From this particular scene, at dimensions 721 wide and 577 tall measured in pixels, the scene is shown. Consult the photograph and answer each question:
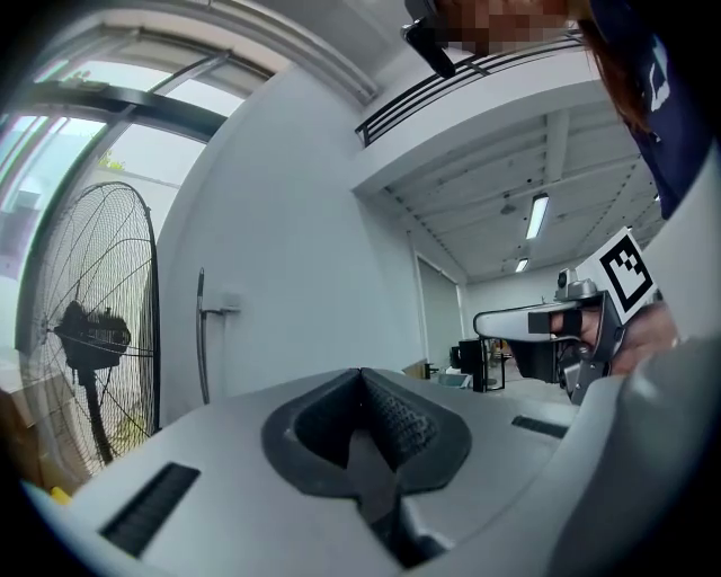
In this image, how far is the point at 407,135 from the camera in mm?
1224

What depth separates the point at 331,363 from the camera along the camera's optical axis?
1055 millimetres

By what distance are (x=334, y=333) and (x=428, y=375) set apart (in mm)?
1504

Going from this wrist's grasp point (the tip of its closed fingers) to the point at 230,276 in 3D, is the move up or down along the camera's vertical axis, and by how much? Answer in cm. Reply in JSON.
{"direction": "up", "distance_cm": 9.6}

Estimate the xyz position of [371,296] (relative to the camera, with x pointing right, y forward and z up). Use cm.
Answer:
(10.2, 150.5, -10.1)

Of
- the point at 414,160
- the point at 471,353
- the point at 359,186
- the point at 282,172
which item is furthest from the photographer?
the point at 471,353

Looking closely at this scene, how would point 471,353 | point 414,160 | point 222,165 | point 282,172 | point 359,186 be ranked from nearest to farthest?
point 222,165
point 282,172
point 414,160
point 359,186
point 471,353

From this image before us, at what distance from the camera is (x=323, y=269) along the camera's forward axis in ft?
3.819

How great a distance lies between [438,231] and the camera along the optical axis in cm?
293.7

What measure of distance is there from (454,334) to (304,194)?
467.7 cm

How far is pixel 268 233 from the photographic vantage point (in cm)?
90.3

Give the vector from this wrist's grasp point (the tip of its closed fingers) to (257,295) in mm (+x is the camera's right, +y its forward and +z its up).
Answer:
(-532, 691, 0)

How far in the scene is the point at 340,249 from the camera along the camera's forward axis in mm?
1334

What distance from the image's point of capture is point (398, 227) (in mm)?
2292

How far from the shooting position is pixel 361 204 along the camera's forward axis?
5.543ft

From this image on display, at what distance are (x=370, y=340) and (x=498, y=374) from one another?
13.064 feet

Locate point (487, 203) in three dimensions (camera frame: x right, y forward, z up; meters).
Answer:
(1.947, 2.108, 1.257)

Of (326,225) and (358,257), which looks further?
(358,257)

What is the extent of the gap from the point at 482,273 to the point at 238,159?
6.490 metres

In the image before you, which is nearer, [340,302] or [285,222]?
[285,222]

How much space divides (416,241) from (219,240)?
264.6 centimetres

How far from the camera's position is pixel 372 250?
1.667 meters

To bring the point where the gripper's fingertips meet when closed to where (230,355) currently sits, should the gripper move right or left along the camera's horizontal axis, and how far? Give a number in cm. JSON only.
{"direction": "left", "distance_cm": 59.8}

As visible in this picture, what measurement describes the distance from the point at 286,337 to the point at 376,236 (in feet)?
4.481

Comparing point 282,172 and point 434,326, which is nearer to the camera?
point 282,172

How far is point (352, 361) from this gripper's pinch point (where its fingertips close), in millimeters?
1187

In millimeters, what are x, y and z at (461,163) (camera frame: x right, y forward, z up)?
(1158, 1537, 1389)
